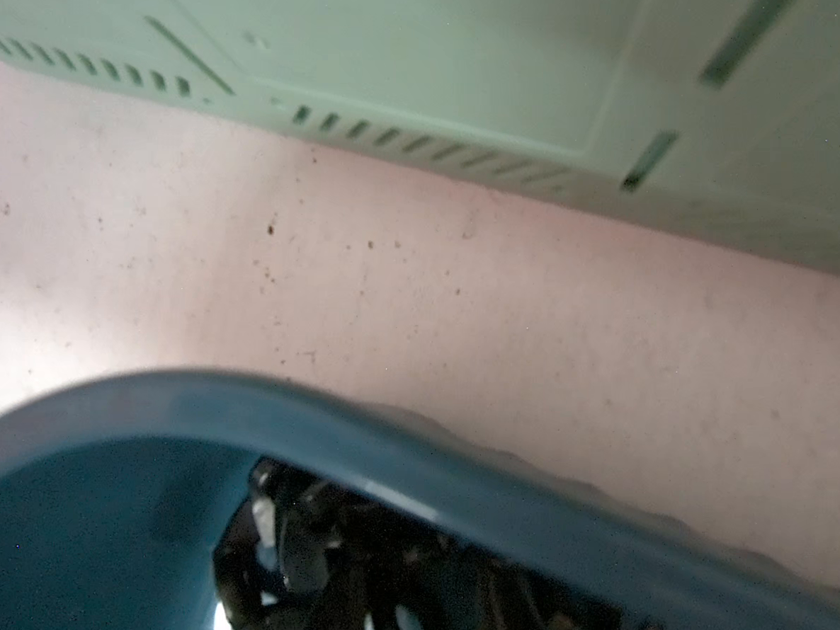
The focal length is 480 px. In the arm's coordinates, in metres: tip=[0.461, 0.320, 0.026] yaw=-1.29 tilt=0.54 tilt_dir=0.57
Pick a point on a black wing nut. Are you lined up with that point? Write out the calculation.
Black wing nut: at (412, 628)
Spot straight below the gripper: (438, 579)
Offset right in the picture ≈ -0.005 m
Offset up in the picture ≈ -0.010 m
Picture right, in the arm's axes = (cos(yaw), sin(yaw)) = (cos(-1.29), sin(-1.29)) = (0.277, -0.961)
Picture up, in the arm's axes = (-sin(yaw), cos(yaw)) = (0.961, 0.277)
Move = offset right * picture right + offset up * picture up = -0.005 * (0.277, -0.961) + (-0.010) * (0.961, 0.277) = (-0.011, 0.002) m
Goal = tip + move = (0.461, 0.320) + (-0.011, 0.002) = (0.450, 0.322) m
Length of the move = sqrt((-0.011)^2 + 0.002^2) = 0.011 m
Lined up (within 0.02 m)? 0.011 < 0.02, so yes
